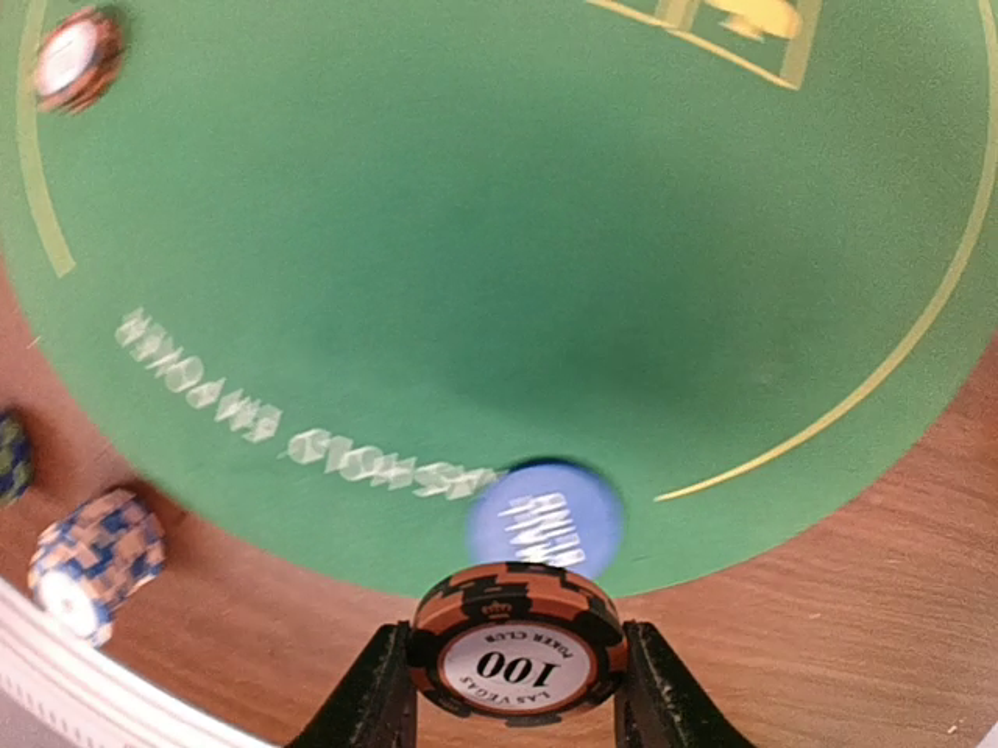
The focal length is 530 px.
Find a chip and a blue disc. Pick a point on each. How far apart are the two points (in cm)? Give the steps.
Chip: pixel (518, 642), depth ~ 7.8 cm
Blue disc: pixel (549, 513), depth ~ 16.3 cm
Offset across the image ~ 1.2 cm
Depth offset = 16.3 - 7.8 = 8.5 cm
Distance = sqrt(offset across the image**2 + depth offset**2) = sqrt(1.2**2 + 8.5**2) = 8.6 cm
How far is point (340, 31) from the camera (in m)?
0.138
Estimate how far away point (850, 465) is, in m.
0.163
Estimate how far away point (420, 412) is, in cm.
16.2
